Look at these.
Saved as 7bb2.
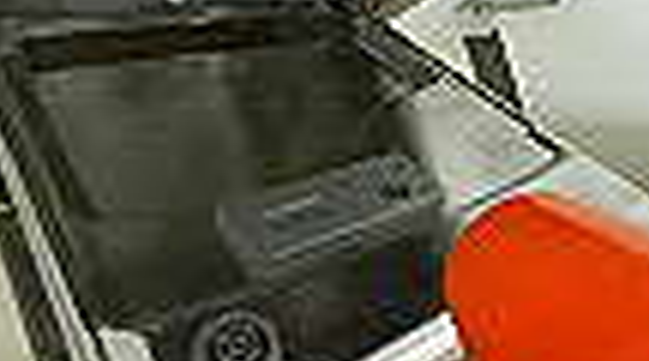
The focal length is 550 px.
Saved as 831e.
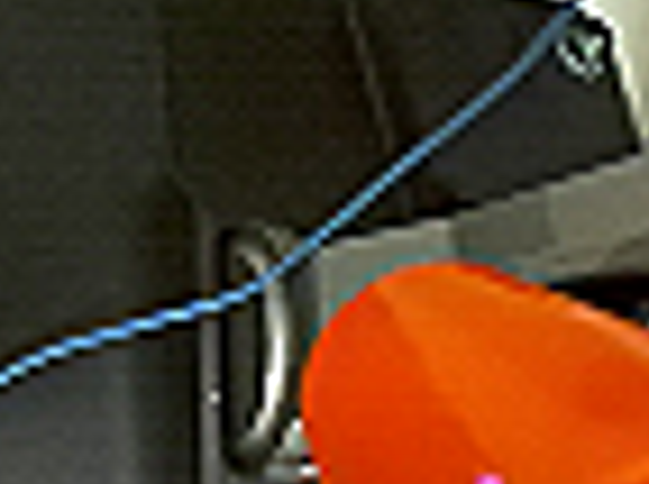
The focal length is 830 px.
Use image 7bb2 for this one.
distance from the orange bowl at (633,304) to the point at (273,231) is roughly 37.0 centimeters
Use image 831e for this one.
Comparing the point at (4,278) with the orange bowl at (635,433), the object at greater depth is the point at (4,278).
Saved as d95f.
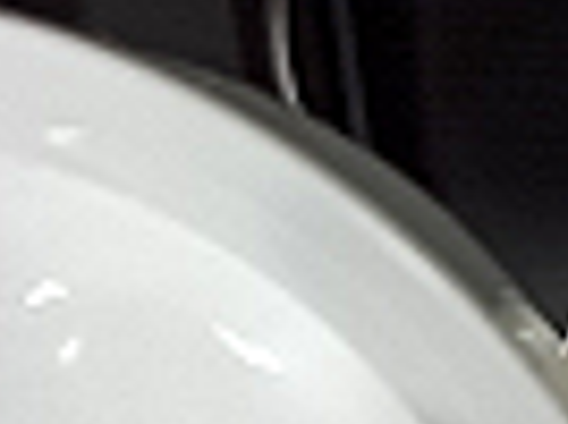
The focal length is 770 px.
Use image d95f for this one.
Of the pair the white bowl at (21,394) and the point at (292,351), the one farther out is the white bowl at (21,394).
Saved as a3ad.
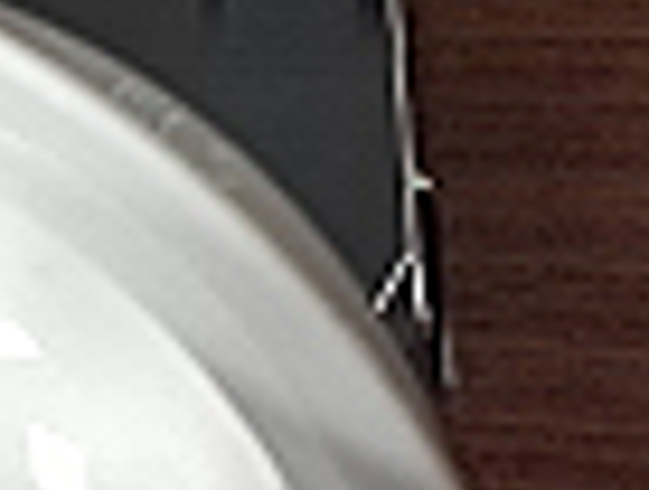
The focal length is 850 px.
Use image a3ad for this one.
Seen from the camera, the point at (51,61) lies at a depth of 11.0 centimeters.
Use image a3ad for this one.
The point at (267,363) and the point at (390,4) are 36.3 centimeters apart.
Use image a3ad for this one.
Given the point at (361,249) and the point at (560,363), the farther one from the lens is the point at (560,363).
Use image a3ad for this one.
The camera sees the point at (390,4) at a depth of 45.0 centimeters.
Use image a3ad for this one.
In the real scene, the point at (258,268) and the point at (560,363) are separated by 65.4 centimeters, point to point.
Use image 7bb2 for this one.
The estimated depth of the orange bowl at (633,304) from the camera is 10.0 centimeters.
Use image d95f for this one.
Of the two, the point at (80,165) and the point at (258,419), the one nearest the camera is the point at (80,165).
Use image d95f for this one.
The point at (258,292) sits 13.9 centimeters from the camera.
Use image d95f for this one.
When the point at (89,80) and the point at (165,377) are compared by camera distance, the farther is the point at (165,377).
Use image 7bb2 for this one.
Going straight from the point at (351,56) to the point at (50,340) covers 56.1 centimeters.
